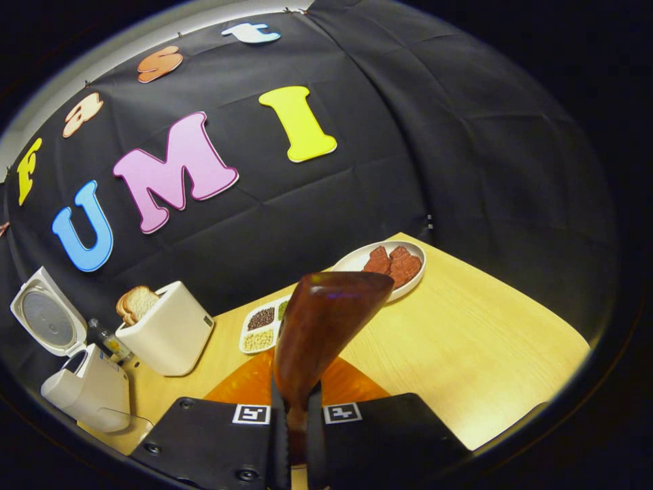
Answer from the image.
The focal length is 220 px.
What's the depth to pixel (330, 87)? Around 544mm.
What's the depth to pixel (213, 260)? Around 587mm.
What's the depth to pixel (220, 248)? Around 584mm.
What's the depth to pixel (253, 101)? Around 494mm.
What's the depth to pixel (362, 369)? Around 236mm.
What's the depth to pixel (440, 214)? Around 715mm.
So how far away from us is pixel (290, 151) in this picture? Around 569mm.
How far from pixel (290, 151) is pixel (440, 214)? Around 566mm.
